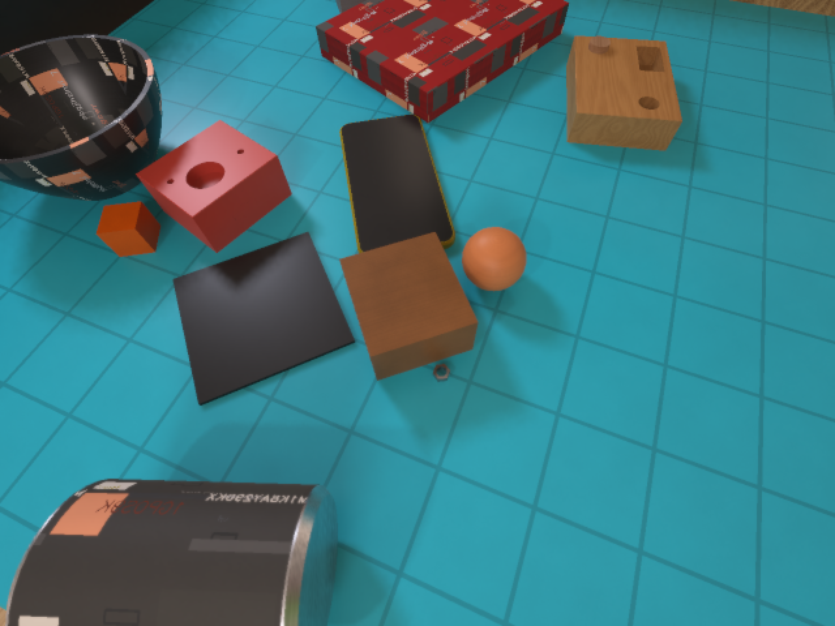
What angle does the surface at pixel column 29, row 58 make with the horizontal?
~81 deg.
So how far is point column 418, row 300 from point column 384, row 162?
~6 in.
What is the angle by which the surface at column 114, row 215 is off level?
~0 deg.
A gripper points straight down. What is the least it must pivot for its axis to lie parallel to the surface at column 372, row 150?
~90 deg.
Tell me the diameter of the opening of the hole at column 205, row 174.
~1 in.
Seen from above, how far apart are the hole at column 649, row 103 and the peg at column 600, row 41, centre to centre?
~3 in.
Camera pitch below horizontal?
~60 deg.
